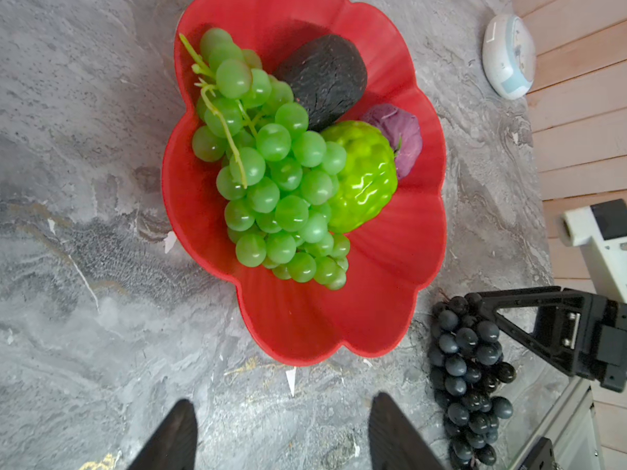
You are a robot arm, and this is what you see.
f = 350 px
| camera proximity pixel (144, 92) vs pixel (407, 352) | pixel (144, 92) |
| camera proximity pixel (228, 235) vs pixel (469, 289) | pixel (228, 235) |
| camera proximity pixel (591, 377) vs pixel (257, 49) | pixel (257, 49) |
